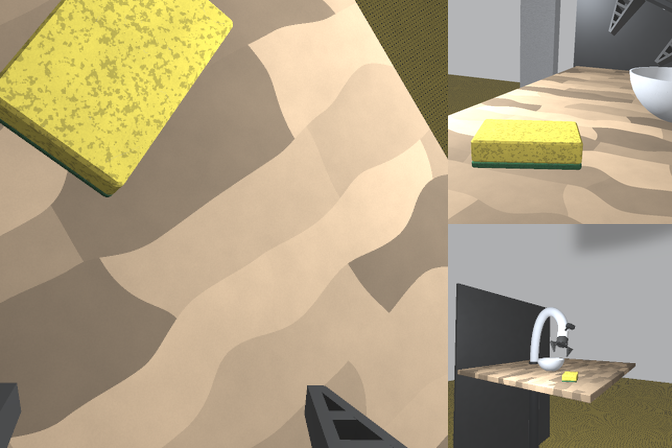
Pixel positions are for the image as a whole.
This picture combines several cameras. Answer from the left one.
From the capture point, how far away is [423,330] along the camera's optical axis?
34.1 centimetres

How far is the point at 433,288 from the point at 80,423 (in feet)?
0.756

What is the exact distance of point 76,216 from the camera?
0.869 feet

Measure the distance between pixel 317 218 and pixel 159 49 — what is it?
0.134 meters

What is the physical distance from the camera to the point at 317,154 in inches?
12.90

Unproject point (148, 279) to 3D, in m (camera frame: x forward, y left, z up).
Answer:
(0.275, 0.040, -0.029)

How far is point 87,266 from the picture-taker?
0.264 m

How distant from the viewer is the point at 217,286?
0.952 feet

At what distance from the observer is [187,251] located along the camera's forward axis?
0.286 m

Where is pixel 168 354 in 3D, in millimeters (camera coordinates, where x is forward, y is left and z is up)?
(274, 29, -68)

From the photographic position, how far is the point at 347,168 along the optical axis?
1.098 feet

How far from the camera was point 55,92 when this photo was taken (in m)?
0.240
